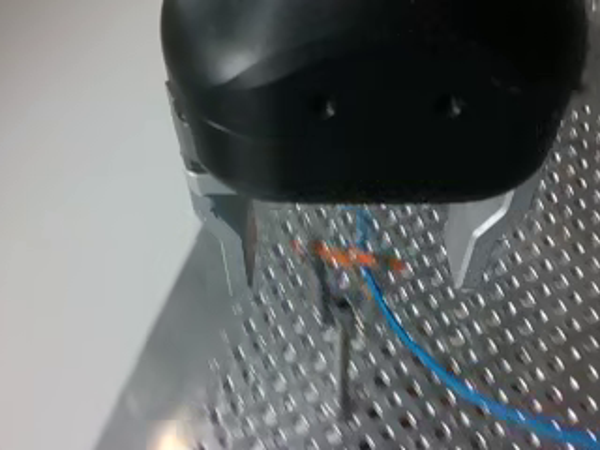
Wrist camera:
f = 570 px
[request] How far is the point located at (x=347, y=257) from me, looking through this camera (centimeters)? A rough figure will do.
[reply] 40 centimetres.
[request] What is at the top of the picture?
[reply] It is the black body of a gripper.
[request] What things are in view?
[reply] Gripper, perforated metal surface, blue cable, orange item, thin dark object
[request] Distance of point (x=473, y=308) from the lens (centimeters)? A rough figure will do.
[reply] 37 centimetres.
[request] Point (x=141, y=293) is how far from the camera (centimeters)? A rough figure will do.
[reply] 40 centimetres.
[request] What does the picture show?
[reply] A black gripper with two metal fingers is above a perforated metal surface with a blue cable, something orange and a thin dark object on it.
